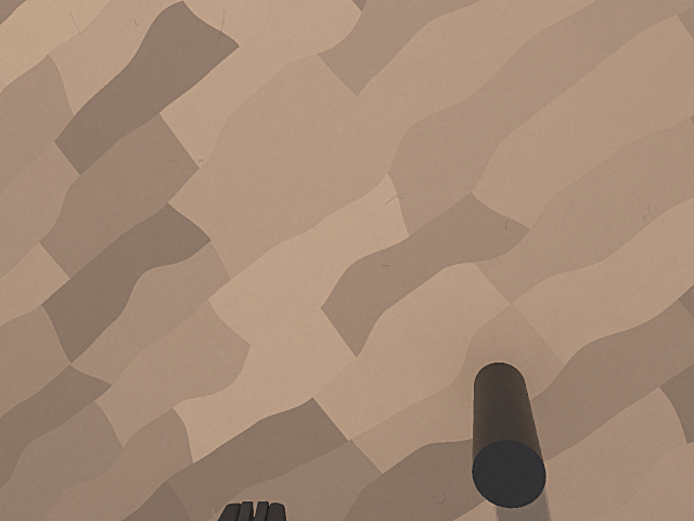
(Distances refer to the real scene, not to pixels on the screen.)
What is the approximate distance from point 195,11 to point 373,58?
0.306ft

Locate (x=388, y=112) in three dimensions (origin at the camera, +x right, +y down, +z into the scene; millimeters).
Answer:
(20, -70, 281)

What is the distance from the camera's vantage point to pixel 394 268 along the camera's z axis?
29.1 centimetres

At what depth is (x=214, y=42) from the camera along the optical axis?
0.29 meters

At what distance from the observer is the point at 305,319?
0.997ft

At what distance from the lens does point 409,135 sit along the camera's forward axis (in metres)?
0.28

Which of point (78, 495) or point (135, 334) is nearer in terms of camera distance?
point (135, 334)

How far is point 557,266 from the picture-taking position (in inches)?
10.79

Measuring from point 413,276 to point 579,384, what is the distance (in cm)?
9.2

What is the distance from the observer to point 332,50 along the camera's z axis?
0.28 metres

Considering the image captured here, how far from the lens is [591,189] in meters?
0.27

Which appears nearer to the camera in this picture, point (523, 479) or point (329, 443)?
point (523, 479)

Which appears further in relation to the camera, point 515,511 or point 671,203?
point 515,511

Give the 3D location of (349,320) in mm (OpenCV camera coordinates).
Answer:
(1, 30, 299)

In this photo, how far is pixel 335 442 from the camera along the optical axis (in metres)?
0.31

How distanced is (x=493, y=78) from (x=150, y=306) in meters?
0.21

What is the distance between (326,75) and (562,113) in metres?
0.11

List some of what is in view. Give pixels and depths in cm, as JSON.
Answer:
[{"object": "cylinder", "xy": [505, 439], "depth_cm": 20.1}]
